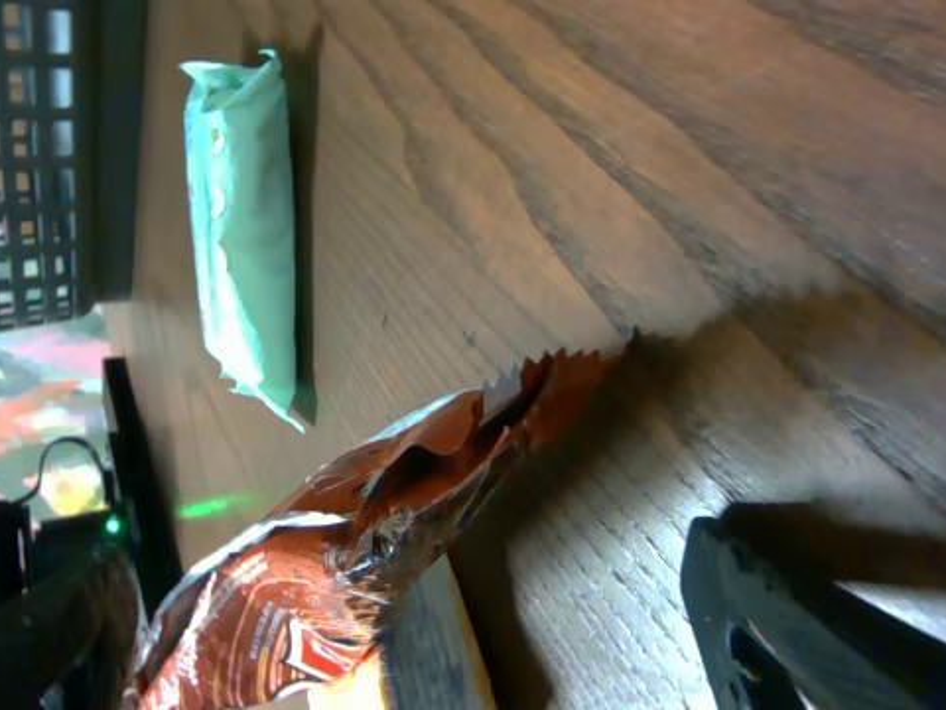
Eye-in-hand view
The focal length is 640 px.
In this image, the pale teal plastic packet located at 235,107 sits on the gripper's left.
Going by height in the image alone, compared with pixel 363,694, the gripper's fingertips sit higher.
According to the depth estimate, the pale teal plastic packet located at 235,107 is 20.1 centimetres from the camera.
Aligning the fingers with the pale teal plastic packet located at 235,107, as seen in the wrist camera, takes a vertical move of 5.8 centimetres up.
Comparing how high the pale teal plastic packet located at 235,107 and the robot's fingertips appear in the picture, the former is higher.
